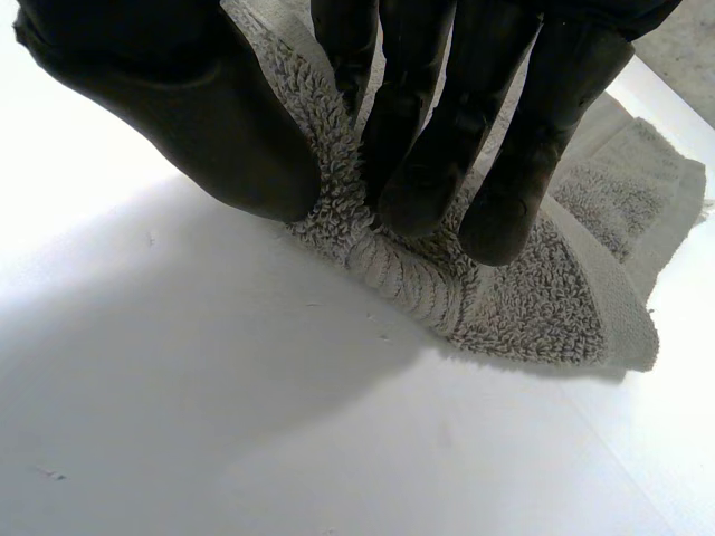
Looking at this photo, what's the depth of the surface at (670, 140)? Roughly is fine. 0.45 m.
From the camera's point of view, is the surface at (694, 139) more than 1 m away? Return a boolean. False
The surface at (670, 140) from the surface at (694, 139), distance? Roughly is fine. 0.05 m.
